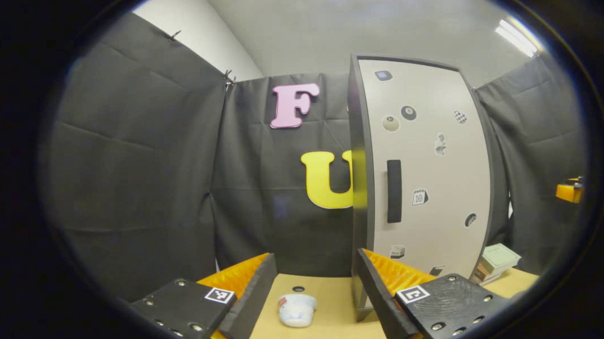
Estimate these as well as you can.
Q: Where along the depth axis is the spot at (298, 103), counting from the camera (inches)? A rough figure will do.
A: around 41 in
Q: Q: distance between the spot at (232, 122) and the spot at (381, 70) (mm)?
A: around 887 mm
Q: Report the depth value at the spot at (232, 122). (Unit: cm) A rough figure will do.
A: around 101 cm
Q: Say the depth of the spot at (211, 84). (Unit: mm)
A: around 941 mm
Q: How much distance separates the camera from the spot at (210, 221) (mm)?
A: around 861 mm
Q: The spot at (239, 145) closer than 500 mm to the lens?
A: no
